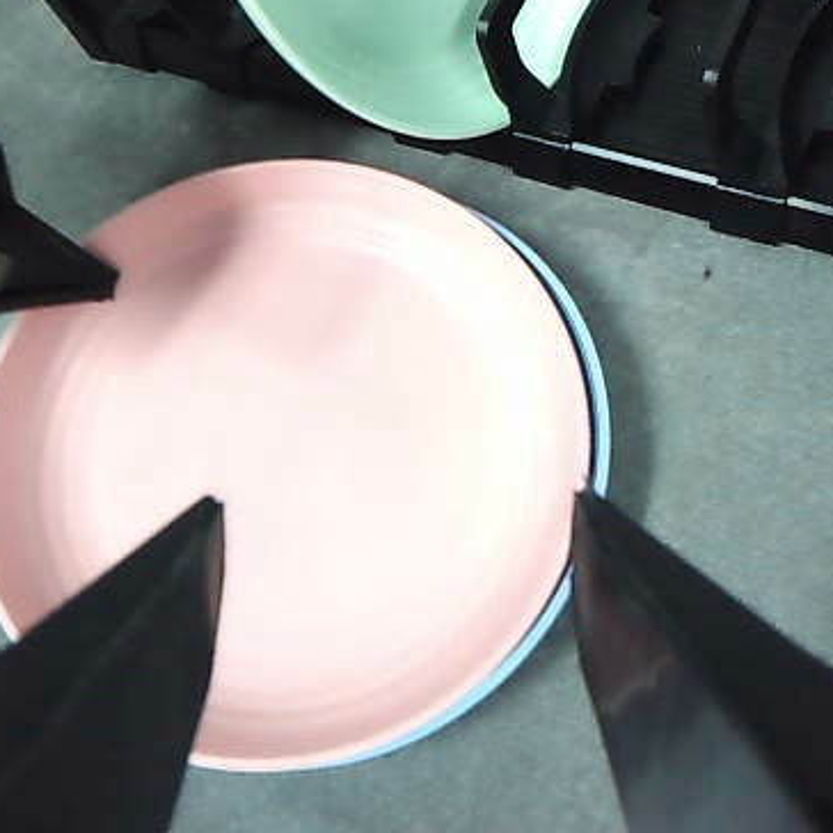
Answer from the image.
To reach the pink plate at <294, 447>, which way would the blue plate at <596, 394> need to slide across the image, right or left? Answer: left
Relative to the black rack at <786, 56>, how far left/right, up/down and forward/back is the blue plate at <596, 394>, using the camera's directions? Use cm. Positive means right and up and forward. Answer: -7.5, -11.6, -4.0
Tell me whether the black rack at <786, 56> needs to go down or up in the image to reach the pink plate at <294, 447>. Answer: down
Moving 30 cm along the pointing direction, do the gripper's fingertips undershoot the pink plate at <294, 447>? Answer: No
